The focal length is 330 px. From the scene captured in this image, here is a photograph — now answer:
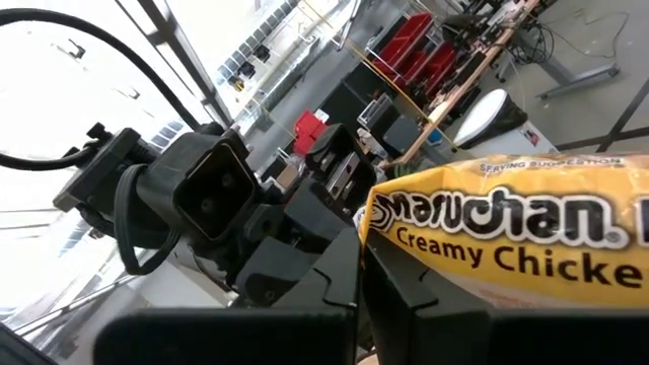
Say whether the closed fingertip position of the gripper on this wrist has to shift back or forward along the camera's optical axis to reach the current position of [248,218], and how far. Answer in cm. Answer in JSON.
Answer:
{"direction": "forward", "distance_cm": 8.9}

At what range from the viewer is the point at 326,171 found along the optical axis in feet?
0.728

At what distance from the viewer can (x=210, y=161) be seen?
175mm

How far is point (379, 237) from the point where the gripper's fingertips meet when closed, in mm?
16

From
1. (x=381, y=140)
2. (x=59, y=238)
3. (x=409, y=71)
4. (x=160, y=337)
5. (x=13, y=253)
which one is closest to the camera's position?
(x=160, y=337)

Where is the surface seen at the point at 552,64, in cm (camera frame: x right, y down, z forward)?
(181.1, -96.7, 259.3)

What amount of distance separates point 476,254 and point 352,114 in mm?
4944

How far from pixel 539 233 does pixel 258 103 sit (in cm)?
476.2

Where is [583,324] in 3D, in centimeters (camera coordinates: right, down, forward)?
(2.7, 1.5, 3.4)

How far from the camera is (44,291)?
3.844 meters

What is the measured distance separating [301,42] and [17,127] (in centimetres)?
334.7

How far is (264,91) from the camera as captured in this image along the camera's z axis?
15.006 feet

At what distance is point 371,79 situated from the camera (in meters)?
4.940

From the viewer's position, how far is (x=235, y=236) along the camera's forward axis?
0.191m

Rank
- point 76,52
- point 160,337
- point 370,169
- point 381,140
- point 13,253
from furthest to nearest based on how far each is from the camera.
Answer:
point 13,253
point 76,52
point 381,140
point 370,169
point 160,337

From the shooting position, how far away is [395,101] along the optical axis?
2.301m

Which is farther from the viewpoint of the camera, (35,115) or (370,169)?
(35,115)

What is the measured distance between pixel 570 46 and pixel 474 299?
398.8cm

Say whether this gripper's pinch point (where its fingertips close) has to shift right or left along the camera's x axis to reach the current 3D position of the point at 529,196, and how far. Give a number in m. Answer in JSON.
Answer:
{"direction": "right", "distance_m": 0.037}

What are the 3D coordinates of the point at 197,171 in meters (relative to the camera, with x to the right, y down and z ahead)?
(-0.067, -0.007, 0.170)

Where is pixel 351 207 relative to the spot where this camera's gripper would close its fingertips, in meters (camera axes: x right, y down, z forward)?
(0.008, -0.002, 0.127)

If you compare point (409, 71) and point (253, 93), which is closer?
point (253, 93)

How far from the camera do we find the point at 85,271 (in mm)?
4294

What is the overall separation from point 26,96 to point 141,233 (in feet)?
11.294

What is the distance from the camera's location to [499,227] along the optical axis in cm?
7.7

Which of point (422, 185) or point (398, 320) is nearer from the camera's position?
point (398, 320)

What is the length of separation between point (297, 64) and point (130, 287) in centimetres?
410.6
